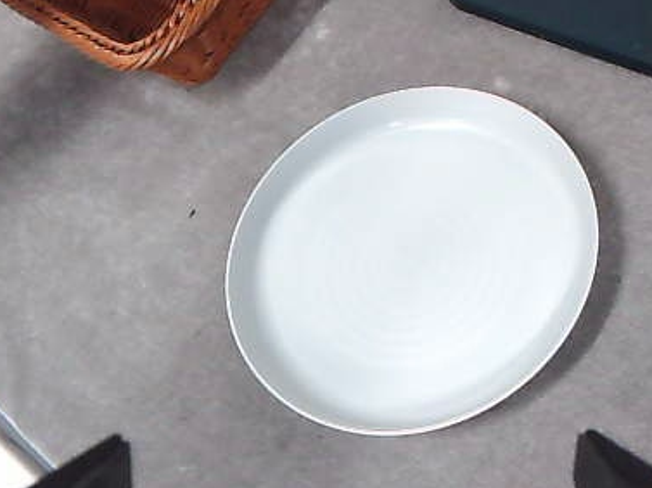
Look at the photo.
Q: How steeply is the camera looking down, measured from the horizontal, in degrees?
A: approx. 55 degrees
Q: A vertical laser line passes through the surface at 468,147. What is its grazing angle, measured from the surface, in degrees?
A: approx. 85 degrees
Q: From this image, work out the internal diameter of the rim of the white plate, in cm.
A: approx. 18 cm
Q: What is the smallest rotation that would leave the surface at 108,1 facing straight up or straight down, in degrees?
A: approx. 4 degrees
